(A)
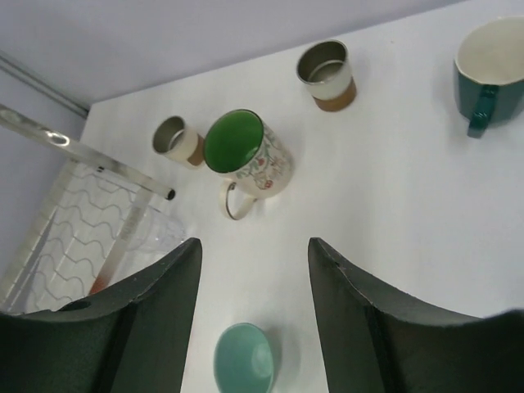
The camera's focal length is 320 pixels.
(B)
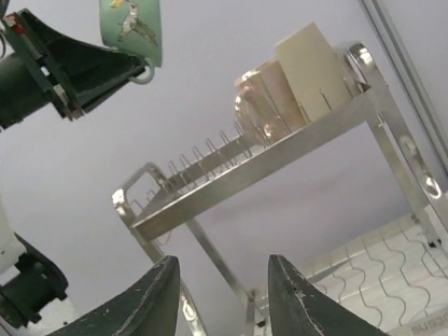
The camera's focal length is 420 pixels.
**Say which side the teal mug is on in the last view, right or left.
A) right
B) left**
B) left

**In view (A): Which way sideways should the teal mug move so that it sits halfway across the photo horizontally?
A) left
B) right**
A) left

